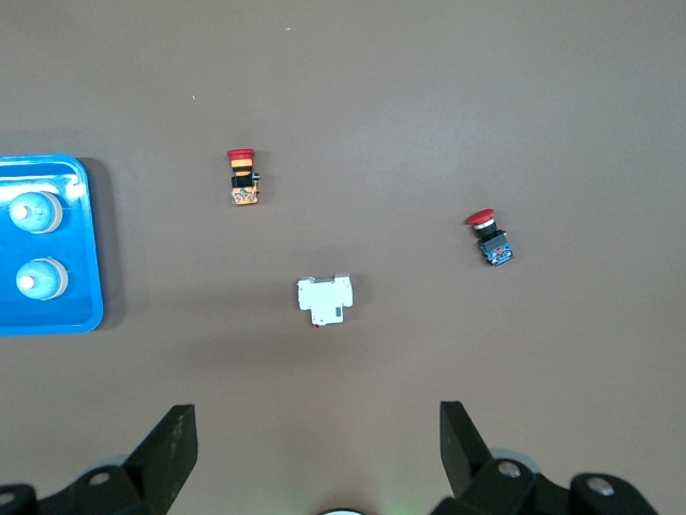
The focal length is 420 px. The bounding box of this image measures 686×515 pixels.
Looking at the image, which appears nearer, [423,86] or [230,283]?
[423,86]

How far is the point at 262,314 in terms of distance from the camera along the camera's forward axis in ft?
2.105

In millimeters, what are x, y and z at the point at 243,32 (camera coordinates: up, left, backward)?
(322, 145, -586)

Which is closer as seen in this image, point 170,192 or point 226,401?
point 170,192

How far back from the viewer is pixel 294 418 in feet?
2.178

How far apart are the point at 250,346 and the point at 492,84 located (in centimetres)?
53.0

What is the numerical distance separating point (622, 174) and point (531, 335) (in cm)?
27.1

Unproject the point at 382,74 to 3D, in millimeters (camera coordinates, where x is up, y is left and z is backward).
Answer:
(263, -52, -590)

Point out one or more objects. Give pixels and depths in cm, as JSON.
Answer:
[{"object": "tray", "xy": [75, 247], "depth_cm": 63.0}]

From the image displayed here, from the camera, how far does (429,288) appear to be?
63.0cm

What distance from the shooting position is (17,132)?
0.612 metres

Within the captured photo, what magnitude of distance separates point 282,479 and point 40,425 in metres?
0.408

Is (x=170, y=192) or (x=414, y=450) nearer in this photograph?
(x=170, y=192)

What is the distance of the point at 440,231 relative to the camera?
61.8 cm

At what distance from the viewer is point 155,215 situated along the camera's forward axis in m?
0.625

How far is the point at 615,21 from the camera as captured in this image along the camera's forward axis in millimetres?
572

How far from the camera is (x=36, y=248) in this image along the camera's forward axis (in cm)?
63.1

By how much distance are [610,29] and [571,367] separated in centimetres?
49.4
